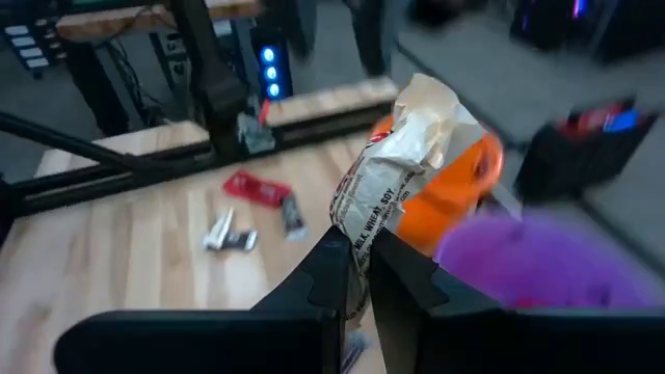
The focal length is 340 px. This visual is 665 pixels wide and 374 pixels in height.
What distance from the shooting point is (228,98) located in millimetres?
527

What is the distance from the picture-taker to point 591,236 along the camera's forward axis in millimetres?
1501

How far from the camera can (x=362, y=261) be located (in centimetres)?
10.0

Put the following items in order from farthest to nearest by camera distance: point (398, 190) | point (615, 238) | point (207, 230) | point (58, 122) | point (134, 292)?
point (58, 122) > point (615, 238) > point (207, 230) > point (134, 292) > point (398, 190)

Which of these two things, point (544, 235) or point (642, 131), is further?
point (642, 131)

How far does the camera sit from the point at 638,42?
9.011 feet

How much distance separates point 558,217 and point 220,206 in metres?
1.624

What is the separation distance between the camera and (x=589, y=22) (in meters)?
2.738

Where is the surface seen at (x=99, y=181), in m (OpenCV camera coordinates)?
(-0.412, -0.007, 0.597)

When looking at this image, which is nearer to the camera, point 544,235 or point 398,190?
point 398,190

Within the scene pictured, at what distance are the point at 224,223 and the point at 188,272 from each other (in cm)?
8.4

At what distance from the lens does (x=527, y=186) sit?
1.613 metres

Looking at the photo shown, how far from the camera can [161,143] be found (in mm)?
685

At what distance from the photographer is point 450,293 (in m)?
0.064

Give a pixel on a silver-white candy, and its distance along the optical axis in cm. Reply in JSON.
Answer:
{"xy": [400, 165], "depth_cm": 10.2}

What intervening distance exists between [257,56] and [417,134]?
2.103 m

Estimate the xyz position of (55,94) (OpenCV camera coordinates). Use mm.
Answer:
(-2117, -701, 2574)

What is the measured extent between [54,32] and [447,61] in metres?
2.590
